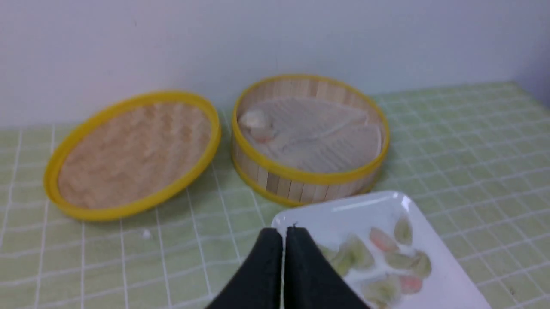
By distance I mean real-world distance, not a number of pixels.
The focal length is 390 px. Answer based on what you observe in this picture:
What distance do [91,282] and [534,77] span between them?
106.0cm

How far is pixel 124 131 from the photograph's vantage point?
663 mm

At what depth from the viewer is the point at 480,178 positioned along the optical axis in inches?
27.36

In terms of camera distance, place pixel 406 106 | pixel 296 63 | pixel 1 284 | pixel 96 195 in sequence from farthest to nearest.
pixel 406 106
pixel 296 63
pixel 96 195
pixel 1 284

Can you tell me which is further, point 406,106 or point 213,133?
point 406,106

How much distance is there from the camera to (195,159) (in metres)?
0.549

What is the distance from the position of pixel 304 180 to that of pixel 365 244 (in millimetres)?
128

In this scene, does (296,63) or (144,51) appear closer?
(144,51)

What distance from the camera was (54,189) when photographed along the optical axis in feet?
1.832

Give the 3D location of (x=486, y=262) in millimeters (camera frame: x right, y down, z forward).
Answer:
(303, 148, 562)

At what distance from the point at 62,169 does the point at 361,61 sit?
57.3 cm

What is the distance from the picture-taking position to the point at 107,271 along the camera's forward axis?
0.496 meters

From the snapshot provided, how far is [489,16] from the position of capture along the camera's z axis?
2.610ft

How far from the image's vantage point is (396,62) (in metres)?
0.811

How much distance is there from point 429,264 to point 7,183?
62.2 centimetres

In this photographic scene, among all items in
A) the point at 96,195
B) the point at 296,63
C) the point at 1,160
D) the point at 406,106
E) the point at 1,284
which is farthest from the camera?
the point at 406,106

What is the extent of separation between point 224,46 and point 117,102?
21.6cm

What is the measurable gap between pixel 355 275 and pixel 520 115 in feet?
2.026

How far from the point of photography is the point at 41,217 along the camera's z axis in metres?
0.545

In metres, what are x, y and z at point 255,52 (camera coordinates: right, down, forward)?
(-0.038, -0.193, 0.699)

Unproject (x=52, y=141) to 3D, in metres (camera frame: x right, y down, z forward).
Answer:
(-0.376, -0.031, 0.654)

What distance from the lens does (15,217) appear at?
540mm

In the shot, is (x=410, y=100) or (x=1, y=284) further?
(x=410, y=100)
